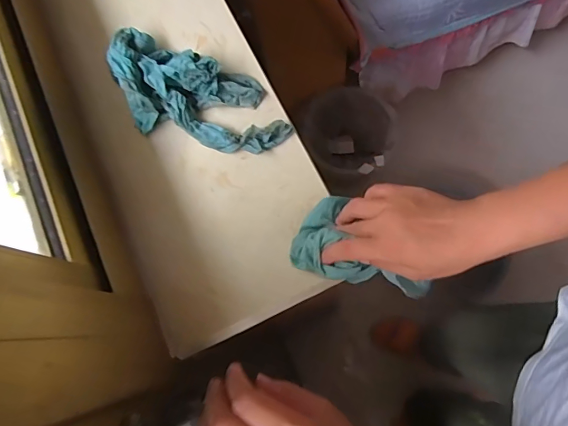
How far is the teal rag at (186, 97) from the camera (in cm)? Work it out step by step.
Edges: (106, 58), (294, 131)
Actual span ≈ 23.0 cm
Span in pixels = √((294 − 106)² + (131 − 58)²) = 202 px
Focal length ≈ 420 px
Distance from the camera = focal length × actual span / span in pixels = 420 × 23.0 / 202 = 47.8 cm
